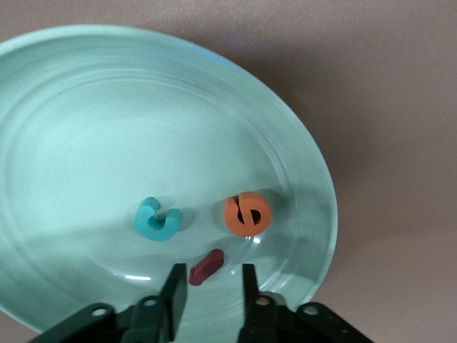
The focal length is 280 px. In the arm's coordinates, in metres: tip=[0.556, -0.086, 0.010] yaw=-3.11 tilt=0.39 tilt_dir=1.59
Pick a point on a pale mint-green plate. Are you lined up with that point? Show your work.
Pale mint-green plate: pixel (119, 116)
Spot straight below the gripper: (213, 275)
Gap right in the image: about -0.040 m
Gap up in the image: about 0.096 m
Image right, in the arm's axes = (cos(yaw), sin(yaw)) = (cos(-3.11), sin(-3.11)) = (-1.000, -0.032)
Image up, in the arm's axes = (-sin(yaw), cos(yaw)) = (0.032, -1.000)
Move = gap right * image right + gap up * image up = -0.040 * (-1.000, -0.032) + 0.096 * (0.032, -1.000) = (0.043, -0.095) m
Target = tip + move = (0.556, -0.086) + (0.043, -0.095) = (0.599, -0.181) m
Distance to move = sqrt(0.043^2 + (-0.095)^2) = 0.104 m
Lined up (within 0.02 m)? 0.104 >= 0.02, so no
